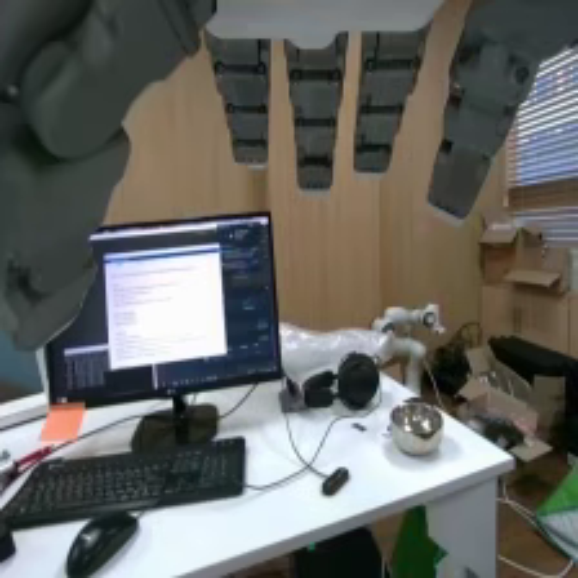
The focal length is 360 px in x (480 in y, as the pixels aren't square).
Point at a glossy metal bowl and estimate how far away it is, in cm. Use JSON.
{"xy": [416, 427], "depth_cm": 74.6}
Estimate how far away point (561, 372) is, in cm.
199.0
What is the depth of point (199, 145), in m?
2.471
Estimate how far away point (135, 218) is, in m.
2.401
